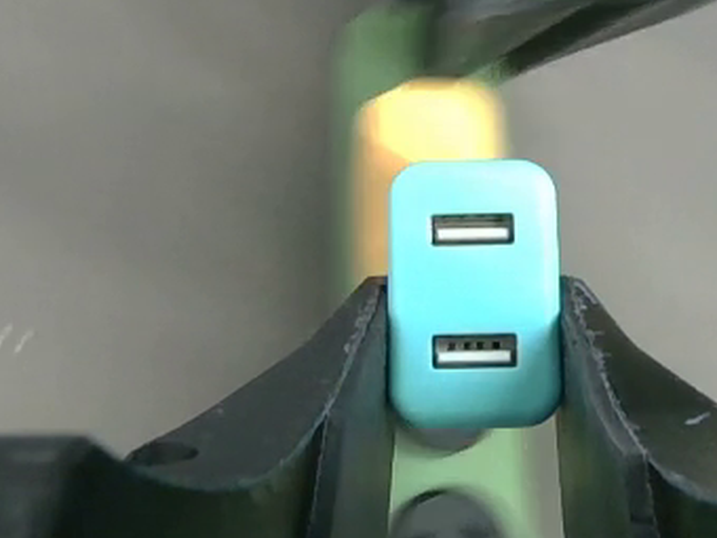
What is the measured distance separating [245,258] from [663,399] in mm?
179

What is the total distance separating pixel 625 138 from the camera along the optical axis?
280 millimetres

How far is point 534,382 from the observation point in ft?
0.419

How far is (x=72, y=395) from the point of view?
24.0cm

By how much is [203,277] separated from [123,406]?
41 mm

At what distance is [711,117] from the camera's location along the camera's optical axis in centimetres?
28.7

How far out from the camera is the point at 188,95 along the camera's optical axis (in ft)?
0.852

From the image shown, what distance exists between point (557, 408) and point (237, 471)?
7.2cm

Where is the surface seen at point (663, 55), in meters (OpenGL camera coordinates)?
(0.113, 0.079, -0.289)

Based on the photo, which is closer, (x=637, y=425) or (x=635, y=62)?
(x=637, y=425)

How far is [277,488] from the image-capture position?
71 mm

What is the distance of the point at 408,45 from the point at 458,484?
12.4 centimetres

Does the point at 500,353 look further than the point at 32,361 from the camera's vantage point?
No

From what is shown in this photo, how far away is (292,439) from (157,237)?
7.00 inches

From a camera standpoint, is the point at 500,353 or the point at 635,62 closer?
the point at 500,353

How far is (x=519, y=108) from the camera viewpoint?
0.276 m

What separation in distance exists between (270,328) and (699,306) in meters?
0.144

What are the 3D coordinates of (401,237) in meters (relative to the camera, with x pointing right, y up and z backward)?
(0.007, 0.005, -0.131)

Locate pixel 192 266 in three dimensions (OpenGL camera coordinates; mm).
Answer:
(-48, 1, -251)

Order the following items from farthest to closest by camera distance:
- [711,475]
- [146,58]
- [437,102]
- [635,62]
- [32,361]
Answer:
1. [635,62]
2. [146,58]
3. [32,361]
4. [437,102]
5. [711,475]

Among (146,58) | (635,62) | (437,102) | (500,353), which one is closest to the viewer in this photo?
(500,353)

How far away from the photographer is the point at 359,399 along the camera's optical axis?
110mm

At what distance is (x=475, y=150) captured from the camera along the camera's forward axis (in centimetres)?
20.0
